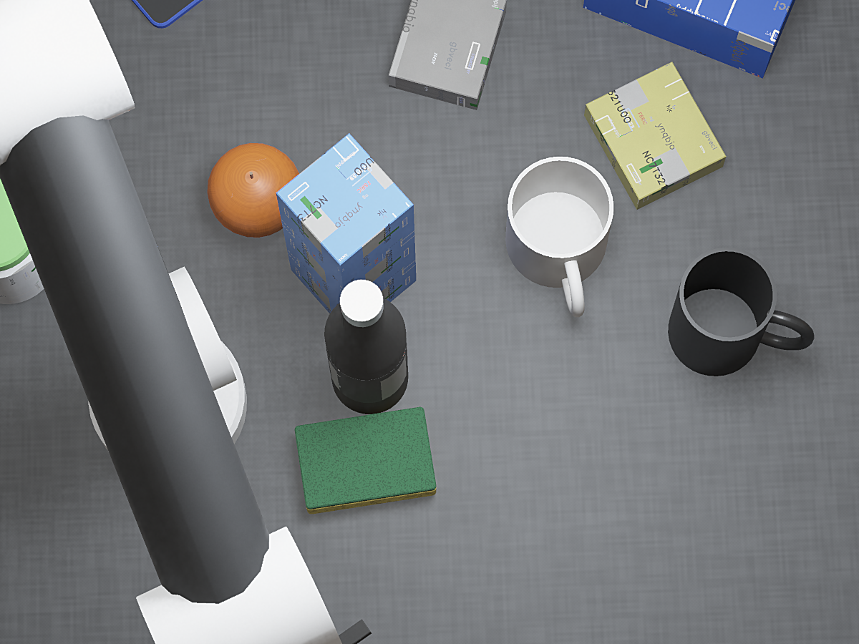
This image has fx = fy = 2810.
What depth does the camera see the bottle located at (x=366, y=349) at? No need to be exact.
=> 2.0m
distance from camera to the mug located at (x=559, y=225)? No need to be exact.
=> 2.2m
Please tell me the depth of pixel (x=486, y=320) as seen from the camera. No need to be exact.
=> 2.2m
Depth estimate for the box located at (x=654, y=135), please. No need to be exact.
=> 2.2m
